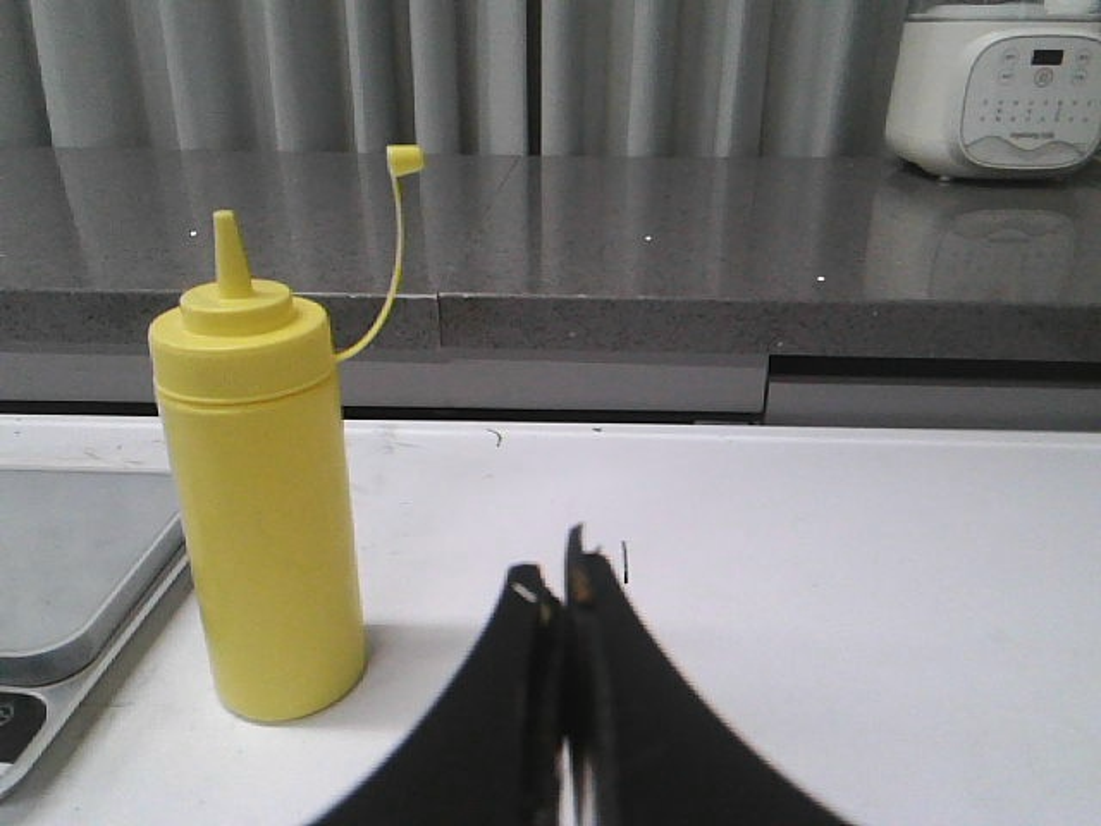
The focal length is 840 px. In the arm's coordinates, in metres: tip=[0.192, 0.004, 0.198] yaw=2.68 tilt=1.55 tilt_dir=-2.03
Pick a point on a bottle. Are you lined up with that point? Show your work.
Bottle: at (267, 518)
Where the gripper would land if lowered straight down: below the image
Error right in the image: about -0.109 m
Error up in the image: about 0.174 m
Image right, in the arm's axes = (cos(yaw), sin(yaw)) = (cos(2.68), sin(2.68)) = (-0.895, 0.445)
Image up, in the arm's axes = (-sin(yaw), cos(yaw)) = (-0.445, -0.895)
Move = error right * image right + error up * image up = -0.109 * (-0.895, 0.445) + 0.174 * (-0.445, -0.895) = (0.020, -0.204) m
Goal = tip + move = (0.192, 0.004) + (0.020, -0.204) = (0.212, -0.200) m
Distance to move = sqrt(0.020^2 + (-0.204)^2) = 0.205 m
Lined up (within 0.02 m)? 0.205 >= 0.02, so no
